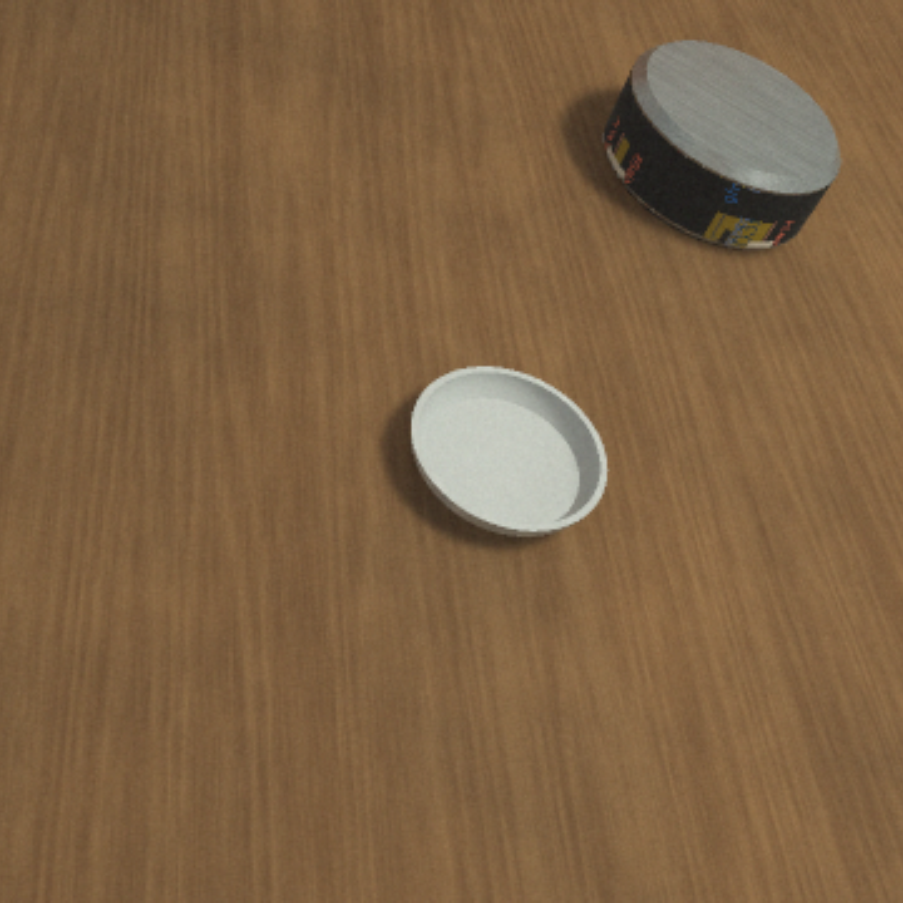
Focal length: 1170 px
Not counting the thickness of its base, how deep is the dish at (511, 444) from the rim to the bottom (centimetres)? Roughly 0.7cm
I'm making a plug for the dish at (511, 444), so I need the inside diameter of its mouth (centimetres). Roughly 5.2cm
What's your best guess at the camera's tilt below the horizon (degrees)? Roughly 48 degrees
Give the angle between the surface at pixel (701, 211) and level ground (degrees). Roughly 90 degrees
